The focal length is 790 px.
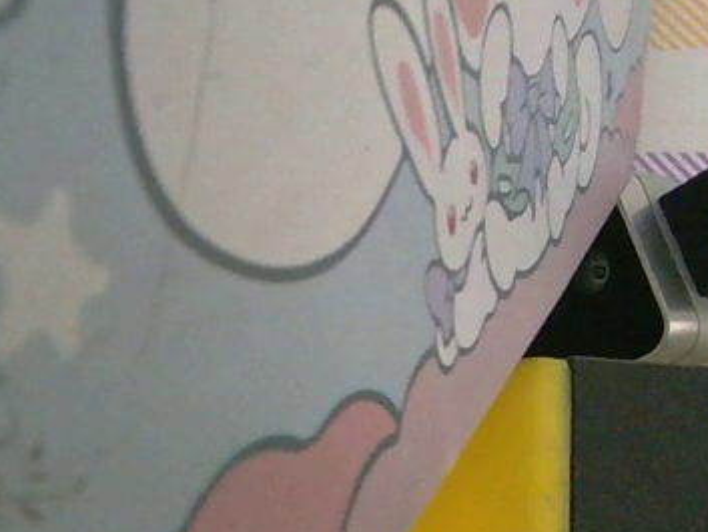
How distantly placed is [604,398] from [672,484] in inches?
0.47

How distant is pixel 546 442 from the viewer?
0.09m

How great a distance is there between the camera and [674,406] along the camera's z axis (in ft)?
0.33

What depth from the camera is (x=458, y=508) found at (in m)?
0.08

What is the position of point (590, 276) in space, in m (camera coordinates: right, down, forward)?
(0.046, 0.002, 0.162)

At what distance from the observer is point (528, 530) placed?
0.266ft

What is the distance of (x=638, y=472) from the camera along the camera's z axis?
3.61 inches

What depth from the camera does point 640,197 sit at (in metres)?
0.16

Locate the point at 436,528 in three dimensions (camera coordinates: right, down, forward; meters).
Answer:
(0.008, 0.027, 0.082)

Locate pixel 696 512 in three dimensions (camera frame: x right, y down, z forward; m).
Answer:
(0.038, 0.028, 0.094)

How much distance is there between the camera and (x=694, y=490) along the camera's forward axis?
0.312 ft

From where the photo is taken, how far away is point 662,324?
15.1cm

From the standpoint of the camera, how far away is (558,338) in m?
0.17

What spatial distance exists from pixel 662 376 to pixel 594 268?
2.41 inches
